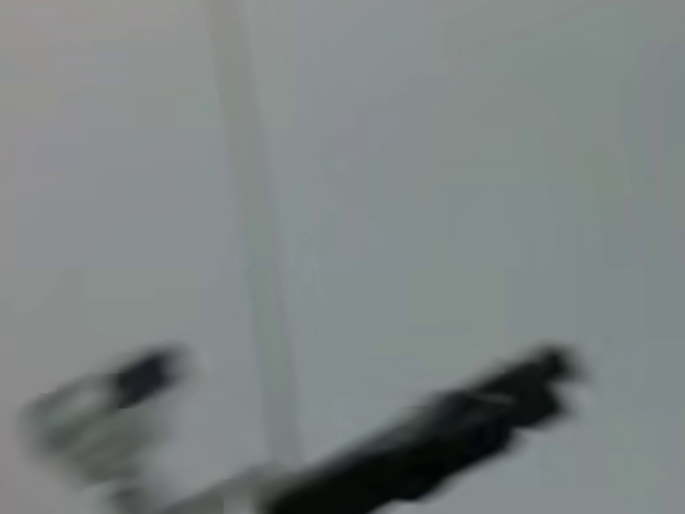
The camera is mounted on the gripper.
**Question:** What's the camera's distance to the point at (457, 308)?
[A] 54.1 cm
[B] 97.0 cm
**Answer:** B

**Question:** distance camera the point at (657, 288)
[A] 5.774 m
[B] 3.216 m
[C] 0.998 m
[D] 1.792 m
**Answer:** C

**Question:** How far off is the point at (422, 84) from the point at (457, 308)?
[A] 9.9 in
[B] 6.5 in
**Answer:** B

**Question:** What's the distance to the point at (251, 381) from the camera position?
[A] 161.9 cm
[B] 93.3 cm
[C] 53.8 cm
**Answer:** B

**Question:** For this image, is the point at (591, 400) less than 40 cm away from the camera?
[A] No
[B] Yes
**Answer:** A

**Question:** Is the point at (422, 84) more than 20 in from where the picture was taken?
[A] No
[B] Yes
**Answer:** B

